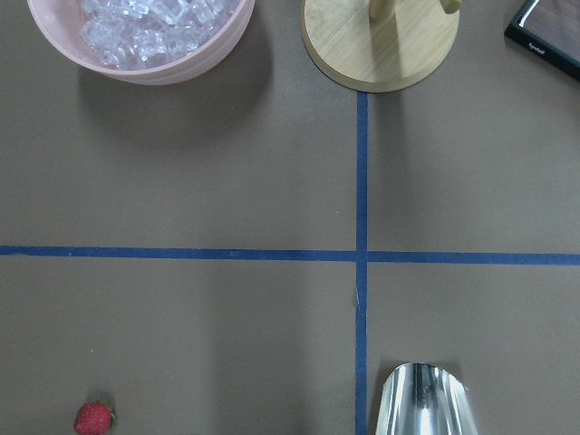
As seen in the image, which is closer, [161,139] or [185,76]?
[185,76]

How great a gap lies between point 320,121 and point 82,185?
249mm

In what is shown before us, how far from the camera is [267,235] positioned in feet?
1.319

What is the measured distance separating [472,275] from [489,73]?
191mm

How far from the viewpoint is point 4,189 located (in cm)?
43.2

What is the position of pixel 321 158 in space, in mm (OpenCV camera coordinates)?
(30, -56, 404)

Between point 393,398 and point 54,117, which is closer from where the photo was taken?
point 393,398

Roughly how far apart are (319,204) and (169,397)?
0.233 meters

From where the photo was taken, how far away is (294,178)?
0.404 meters

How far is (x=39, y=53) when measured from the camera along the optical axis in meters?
0.443

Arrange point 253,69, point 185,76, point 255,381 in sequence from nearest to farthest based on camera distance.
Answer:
point 185,76
point 255,381
point 253,69

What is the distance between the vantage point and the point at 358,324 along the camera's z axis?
1.269ft

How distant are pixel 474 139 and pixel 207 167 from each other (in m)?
0.257

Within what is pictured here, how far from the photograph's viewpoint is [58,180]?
1.402ft

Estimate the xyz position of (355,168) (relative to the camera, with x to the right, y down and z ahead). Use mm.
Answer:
(63, -46, 400)

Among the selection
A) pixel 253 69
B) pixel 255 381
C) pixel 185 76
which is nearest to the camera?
pixel 185 76

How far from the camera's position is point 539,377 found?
1.207 ft

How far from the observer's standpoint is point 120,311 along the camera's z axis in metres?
0.409

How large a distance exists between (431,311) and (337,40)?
270 mm

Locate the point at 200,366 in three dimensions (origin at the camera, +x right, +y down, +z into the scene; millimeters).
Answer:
(-85, 143, 397)

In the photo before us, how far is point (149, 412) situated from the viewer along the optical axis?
1.305ft

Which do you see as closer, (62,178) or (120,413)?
(120,413)

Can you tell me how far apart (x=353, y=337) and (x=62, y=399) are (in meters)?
0.290
